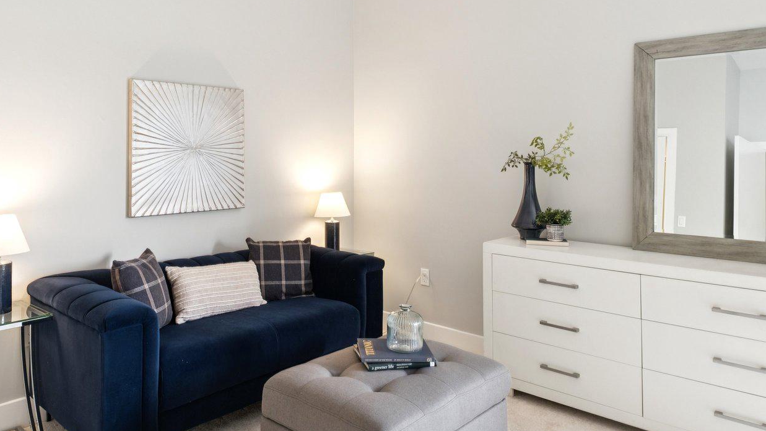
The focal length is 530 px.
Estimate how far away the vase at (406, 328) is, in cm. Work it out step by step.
Edges: (404, 303), (404, 352)
Real size ≈ 20.5 cm
Size in pixels = 352 − 303 = 49 px
Depth = focal length × real size ÷ size in pixels = 530 × 20.5 ÷ 49 = 221.7 cm
